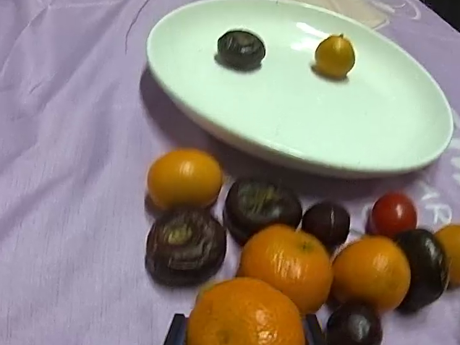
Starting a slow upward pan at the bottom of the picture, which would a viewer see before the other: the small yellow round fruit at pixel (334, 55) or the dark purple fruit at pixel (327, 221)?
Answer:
The dark purple fruit.
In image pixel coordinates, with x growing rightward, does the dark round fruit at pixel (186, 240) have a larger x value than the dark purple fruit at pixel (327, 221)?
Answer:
No.
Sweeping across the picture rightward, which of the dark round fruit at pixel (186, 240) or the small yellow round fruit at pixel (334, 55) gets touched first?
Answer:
The dark round fruit.
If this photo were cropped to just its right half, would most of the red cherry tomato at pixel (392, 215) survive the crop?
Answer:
Yes.
